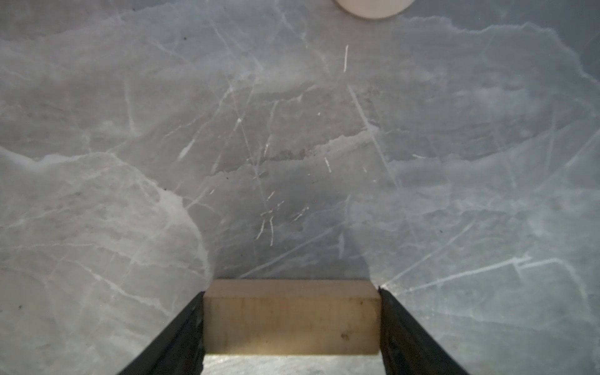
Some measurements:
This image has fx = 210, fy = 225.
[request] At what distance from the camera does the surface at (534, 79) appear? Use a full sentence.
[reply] The distance between the lens and the surface at (534, 79) is 0.101 m.
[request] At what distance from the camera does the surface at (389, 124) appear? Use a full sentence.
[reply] The distance between the lens and the surface at (389, 124) is 0.101 m.
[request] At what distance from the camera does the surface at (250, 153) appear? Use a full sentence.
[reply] The distance between the lens and the surface at (250, 153) is 0.101 m.
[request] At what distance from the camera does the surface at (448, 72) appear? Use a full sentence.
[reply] The distance between the lens and the surface at (448, 72) is 0.101 m.
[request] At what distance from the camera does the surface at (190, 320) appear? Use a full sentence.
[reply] The distance between the lens and the surface at (190, 320) is 0.076 m.
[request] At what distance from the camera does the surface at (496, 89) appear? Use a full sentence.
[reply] The distance between the lens and the surface at (496, 89) is 0.101 m.
